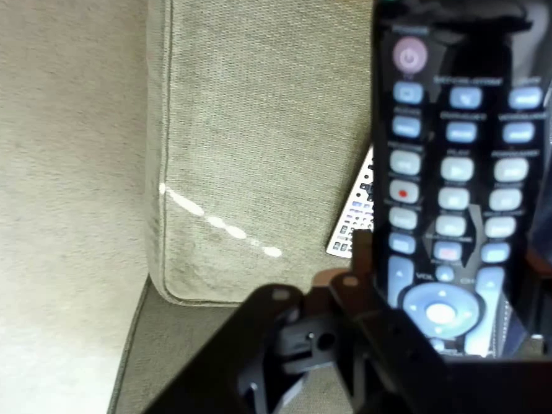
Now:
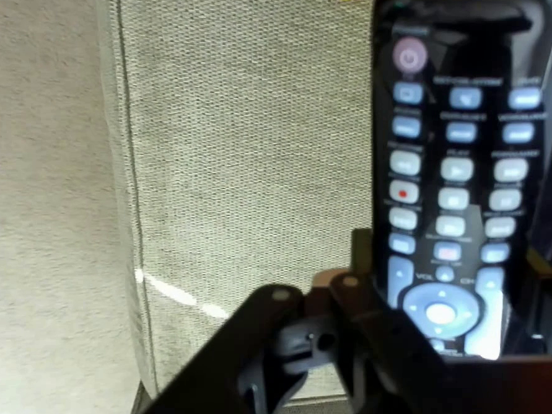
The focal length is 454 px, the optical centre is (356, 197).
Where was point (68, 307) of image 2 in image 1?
[68, 228]
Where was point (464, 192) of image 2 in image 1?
moved
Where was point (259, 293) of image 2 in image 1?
on the gripper
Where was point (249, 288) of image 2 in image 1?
[245, 207]
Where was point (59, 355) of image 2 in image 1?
[56, 271]
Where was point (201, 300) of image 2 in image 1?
[208, 212]
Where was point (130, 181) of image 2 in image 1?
[164, 114]
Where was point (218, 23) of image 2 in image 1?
[244, 5]
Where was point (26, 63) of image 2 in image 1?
[54, 5]
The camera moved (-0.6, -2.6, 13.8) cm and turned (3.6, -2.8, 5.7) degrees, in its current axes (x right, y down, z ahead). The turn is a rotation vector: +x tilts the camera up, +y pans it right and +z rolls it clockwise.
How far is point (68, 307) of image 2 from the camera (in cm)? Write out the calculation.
Same point in image 1: (68, 228)
Lens distortion: small
Without the rotation = (68, 228) rotated by (-3.6, 2.8, -5.7) degrees = (102, 282)
Parallax in x = 102 - 68 = 34 px
Pixels from centre = 102 - 356 = -254 px
Depth = (focal length × move right - pixels from centre × move ahead) / parallax = (454 × (-0.6) - (-254) × 13.8) / 34 = (-272.4 - (-3505.2)) / 34 = 3232.8 / 34 = 95.1 cm
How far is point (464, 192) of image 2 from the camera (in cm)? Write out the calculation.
Same point in image 1: it moved, so can't triangulate
Depth by eye ≈ 12.8 cm
